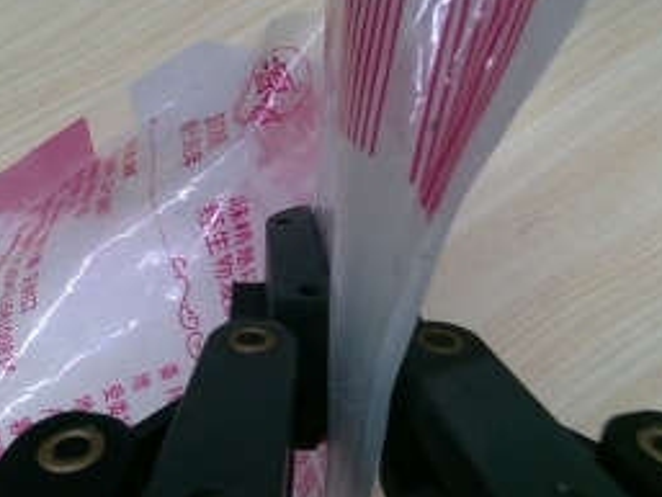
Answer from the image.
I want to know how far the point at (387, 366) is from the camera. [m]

It's roughly 0.076 m from the lens.

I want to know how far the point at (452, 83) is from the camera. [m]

It's roughly 0.072 m from the lens.

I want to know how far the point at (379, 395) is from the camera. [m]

It's roughly 0.077 m from the lens.

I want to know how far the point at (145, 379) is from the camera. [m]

It's roughly 0.123 m from the lens.

